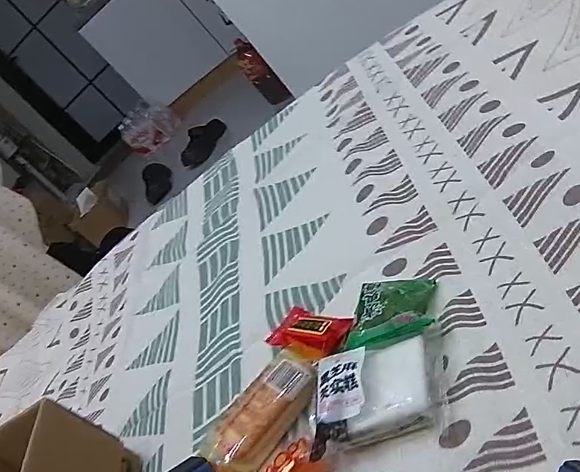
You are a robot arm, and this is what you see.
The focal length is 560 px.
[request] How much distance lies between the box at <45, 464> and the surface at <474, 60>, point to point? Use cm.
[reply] 47.7 centimeters
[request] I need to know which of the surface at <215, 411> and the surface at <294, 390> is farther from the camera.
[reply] the surface at <215, 411>
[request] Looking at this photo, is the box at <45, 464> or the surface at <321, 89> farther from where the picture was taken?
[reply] the surface at <321, 89>
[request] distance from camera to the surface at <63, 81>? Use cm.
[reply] 323.0 centimeters
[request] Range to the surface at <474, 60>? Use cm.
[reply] 47.2 centimeters
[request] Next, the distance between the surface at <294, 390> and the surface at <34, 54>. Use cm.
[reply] 344.3 centimeters
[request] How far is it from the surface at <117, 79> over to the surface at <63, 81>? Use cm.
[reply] 36.4 centimeters
